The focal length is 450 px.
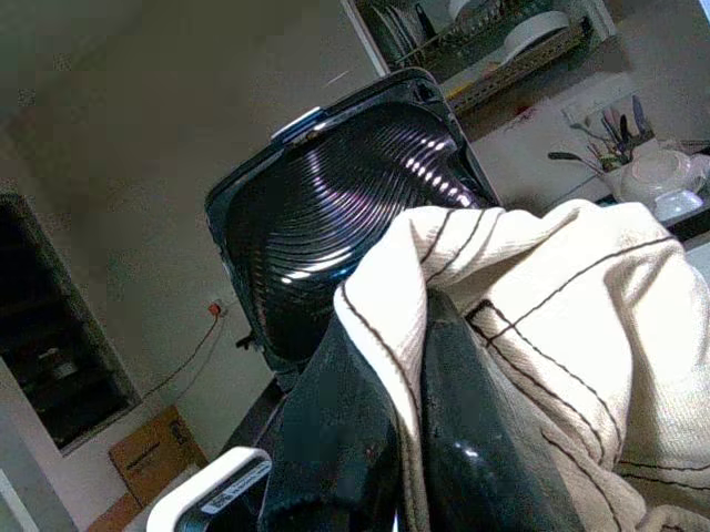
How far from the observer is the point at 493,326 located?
0.327ft

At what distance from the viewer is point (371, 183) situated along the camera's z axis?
2.516 feet

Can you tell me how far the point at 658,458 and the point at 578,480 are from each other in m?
0.035

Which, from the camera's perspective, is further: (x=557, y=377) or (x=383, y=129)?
(x=383, y=129)

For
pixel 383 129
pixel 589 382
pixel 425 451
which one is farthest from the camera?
pixel 383 129

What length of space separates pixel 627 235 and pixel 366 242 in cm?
67.3

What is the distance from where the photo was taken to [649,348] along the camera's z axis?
0.335 ft

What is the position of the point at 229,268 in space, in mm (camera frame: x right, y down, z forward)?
(-243, 12, 858)

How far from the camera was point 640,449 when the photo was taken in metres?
0.102

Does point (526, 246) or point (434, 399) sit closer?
point (434, 399)

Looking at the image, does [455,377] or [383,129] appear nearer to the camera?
[455,377]

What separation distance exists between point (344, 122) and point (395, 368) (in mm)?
763

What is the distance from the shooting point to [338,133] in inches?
30.92

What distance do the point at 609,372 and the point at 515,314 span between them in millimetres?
22

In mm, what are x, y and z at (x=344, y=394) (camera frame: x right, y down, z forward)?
(-2, 18, 63)

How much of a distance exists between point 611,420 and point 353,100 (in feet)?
2.482

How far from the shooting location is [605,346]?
0.308ft

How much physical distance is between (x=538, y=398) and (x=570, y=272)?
2.9 cm

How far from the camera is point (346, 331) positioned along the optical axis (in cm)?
7.0

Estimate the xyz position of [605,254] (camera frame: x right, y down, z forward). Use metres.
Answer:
(0.055, -0.002, 0.099)

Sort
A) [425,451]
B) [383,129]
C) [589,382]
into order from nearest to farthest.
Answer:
[425,451], [589,382], [383,129]

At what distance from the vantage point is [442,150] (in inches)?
29.14

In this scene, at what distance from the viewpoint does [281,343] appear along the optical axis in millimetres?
862
